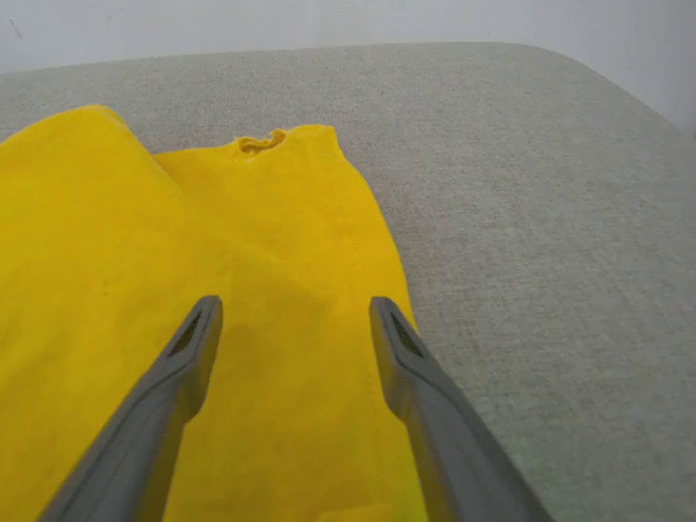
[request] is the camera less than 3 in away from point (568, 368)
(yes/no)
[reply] No.
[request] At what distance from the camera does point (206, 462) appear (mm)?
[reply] Approximately 89 mm.
